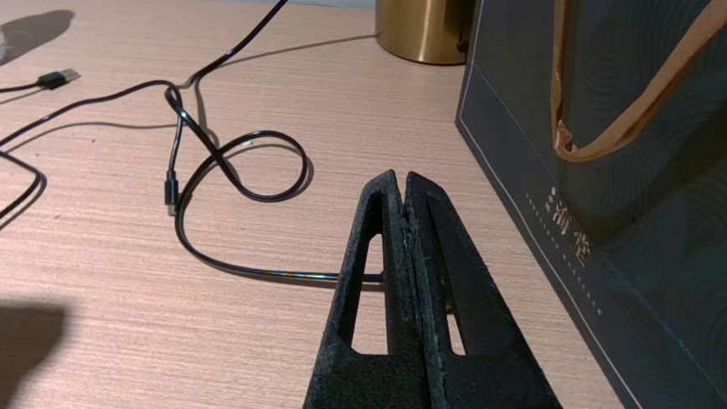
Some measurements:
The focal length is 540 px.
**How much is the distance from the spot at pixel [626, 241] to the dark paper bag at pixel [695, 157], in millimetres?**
57mm.

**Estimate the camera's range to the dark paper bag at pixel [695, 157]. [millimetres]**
193mm.

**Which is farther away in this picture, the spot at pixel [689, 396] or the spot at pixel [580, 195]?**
The spot at pixel [580, 195].

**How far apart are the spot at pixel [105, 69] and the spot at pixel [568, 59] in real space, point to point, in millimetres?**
394mm.

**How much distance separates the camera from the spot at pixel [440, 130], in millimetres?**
418mm.

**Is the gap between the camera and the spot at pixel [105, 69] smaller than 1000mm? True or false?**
True.

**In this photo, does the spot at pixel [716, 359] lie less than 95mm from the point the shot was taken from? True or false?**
False.

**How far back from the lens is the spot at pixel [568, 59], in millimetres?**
256mm.

